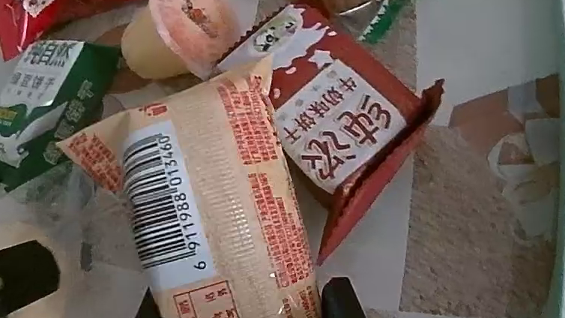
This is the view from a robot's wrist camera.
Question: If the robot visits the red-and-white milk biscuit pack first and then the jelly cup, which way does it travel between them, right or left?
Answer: left

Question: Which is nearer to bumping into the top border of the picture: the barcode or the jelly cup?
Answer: the jelly cup

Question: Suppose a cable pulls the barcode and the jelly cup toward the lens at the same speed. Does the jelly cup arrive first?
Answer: no

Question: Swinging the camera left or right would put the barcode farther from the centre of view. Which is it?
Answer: right

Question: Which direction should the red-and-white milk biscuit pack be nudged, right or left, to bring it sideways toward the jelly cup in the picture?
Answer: left

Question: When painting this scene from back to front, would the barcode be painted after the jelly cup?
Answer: yes

